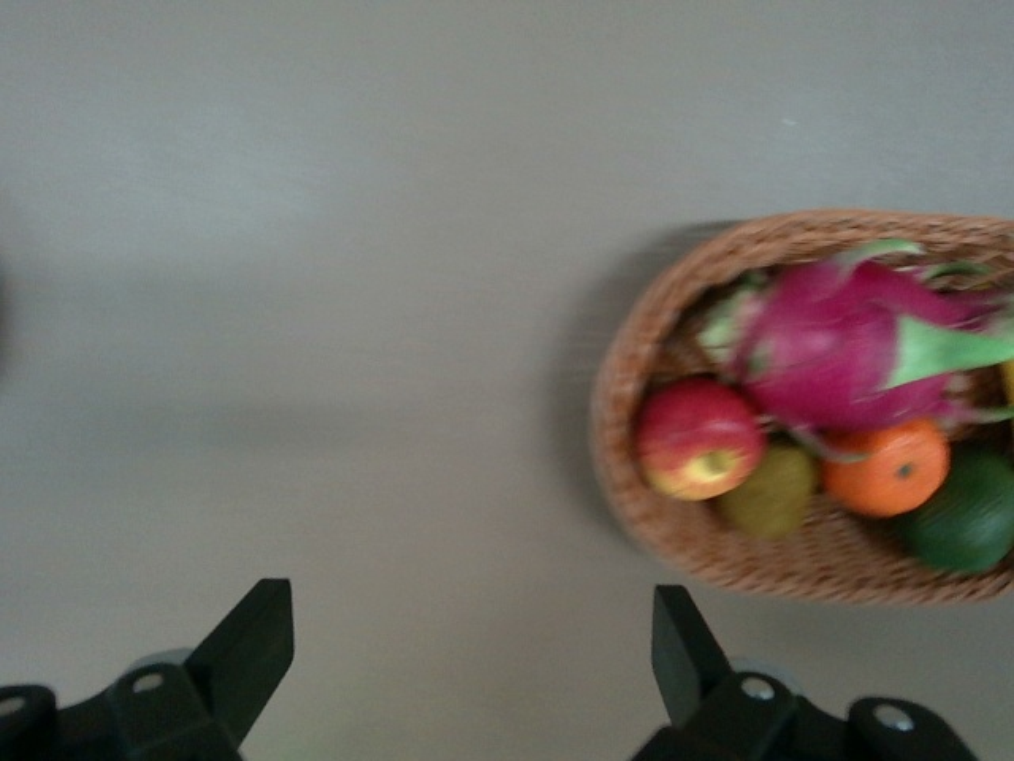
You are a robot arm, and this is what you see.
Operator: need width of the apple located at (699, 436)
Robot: 2.9 inches
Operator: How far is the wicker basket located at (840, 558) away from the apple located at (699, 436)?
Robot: The distance is about 6.0 inches.
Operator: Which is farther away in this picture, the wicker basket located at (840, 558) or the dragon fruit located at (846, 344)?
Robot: The more distant is the wicker basket.
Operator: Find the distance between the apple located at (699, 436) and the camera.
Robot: Approximately 14.2 inches.
